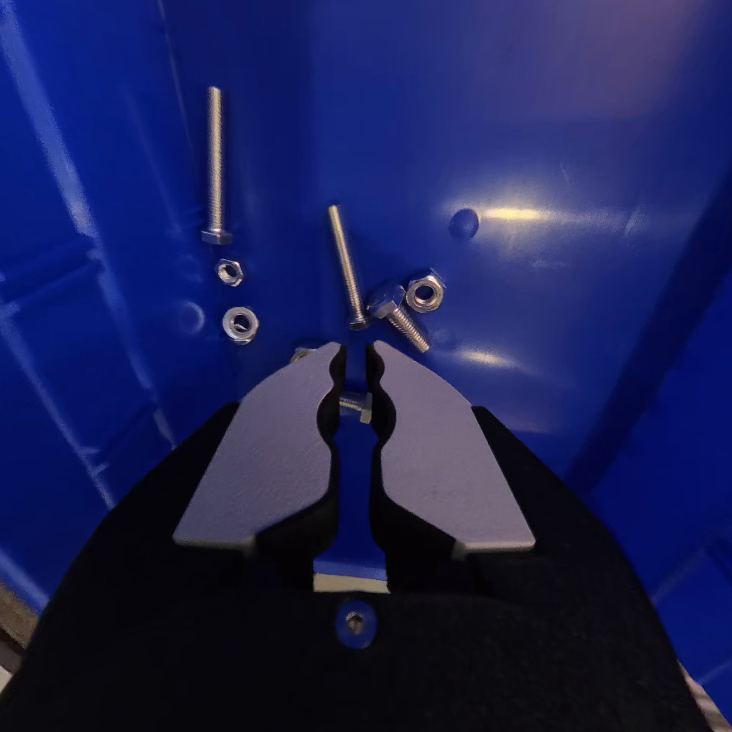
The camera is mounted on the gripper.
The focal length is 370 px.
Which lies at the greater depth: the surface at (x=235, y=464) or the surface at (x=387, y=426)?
surface at (x=387, y=426)
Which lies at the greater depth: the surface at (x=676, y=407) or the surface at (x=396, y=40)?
surface at (x=676, y=407)
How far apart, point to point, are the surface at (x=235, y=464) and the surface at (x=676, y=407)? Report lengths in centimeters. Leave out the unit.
16.6
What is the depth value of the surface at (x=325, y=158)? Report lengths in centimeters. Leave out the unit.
11.7
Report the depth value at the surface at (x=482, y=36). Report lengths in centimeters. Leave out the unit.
10.0
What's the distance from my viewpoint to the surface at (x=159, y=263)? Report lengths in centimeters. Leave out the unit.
11.0
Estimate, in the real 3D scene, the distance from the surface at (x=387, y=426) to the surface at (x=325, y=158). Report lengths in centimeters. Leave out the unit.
8.7
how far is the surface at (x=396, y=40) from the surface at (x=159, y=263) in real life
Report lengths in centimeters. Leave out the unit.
9.2
